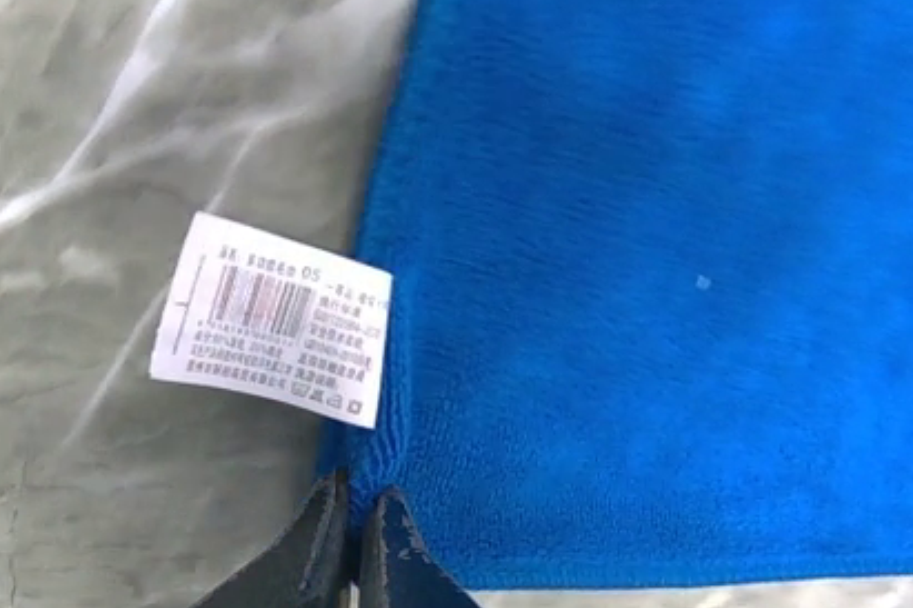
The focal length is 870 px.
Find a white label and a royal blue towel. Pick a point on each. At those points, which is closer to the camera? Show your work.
White label: at (274, 318), depth ≈ 14.4 cm
Royal blue towel: at (738, 223), depth ≈ 17.5 cm
Comparison: 14.4 < 17.5
Answer: white label
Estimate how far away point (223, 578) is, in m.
0.167
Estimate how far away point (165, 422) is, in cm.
14.7
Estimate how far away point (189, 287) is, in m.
0.138
